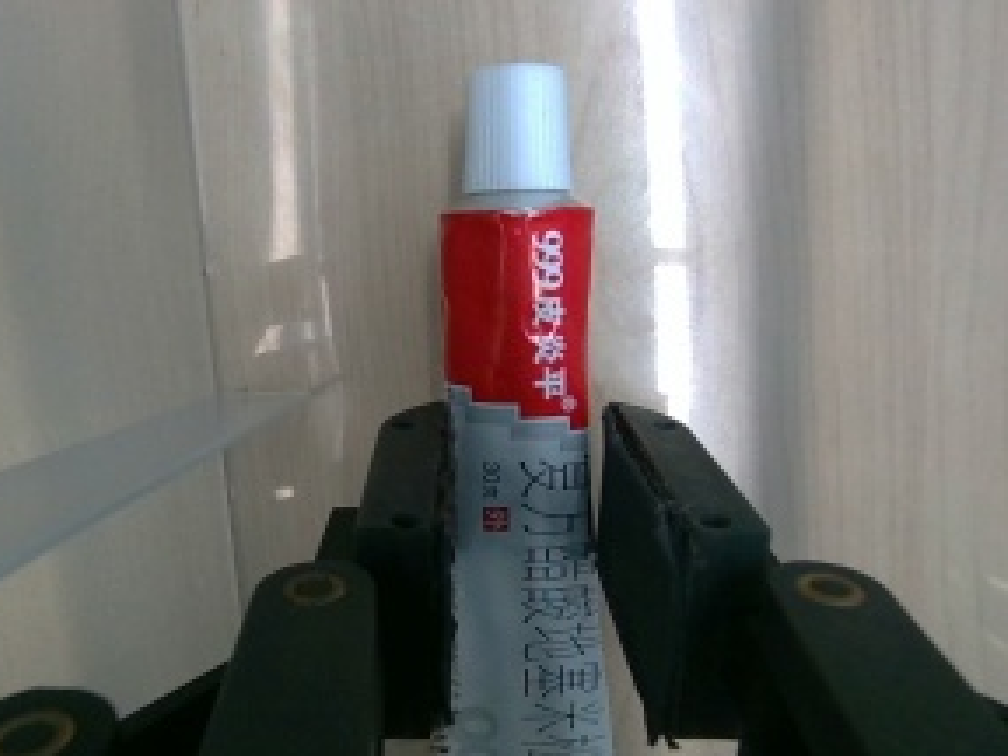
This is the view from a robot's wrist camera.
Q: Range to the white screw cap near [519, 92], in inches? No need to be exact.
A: 4
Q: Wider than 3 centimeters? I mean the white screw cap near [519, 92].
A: nope
